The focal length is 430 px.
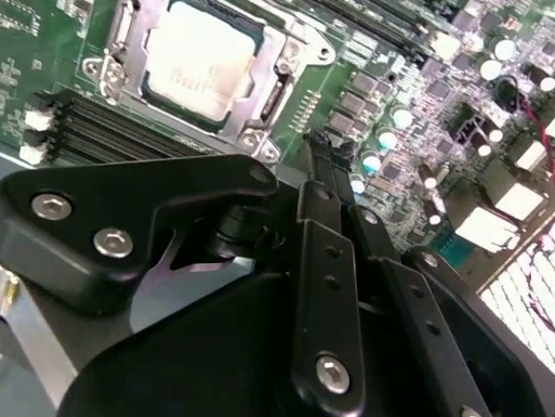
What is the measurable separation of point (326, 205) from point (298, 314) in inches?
2.00

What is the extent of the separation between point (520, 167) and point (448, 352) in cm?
14.4

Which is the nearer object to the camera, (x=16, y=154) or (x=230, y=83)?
(x=230, y=83)

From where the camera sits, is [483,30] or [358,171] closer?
[483,30]

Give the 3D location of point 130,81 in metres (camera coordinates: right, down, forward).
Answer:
(-0.068, -0.058, 0.197)

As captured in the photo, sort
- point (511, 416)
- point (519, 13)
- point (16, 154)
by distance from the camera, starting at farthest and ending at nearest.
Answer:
point (16, 154) → point (519, 13) → point (511, 416)

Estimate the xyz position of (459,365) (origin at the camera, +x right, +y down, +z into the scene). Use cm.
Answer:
(3.2, 2.8, 7.6)

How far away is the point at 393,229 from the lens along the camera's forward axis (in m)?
0.233

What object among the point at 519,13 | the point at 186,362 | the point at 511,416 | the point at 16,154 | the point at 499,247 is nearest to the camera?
the point at 186,362

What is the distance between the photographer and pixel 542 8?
0.552ft

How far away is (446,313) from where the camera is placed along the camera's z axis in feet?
0.343

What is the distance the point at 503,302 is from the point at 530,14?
123mm

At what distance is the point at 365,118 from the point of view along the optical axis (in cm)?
20.0

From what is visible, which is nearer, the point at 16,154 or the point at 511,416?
the point at 511,416

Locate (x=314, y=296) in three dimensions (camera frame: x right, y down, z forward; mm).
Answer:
(7, 15, 76)

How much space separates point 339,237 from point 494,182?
0.130 meters

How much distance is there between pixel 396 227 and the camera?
23.2cm

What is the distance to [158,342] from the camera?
64 millimetres

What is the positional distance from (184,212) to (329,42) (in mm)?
123

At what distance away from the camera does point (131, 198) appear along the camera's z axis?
83 millimetres

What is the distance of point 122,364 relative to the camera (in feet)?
0.191

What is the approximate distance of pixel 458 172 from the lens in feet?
0.691
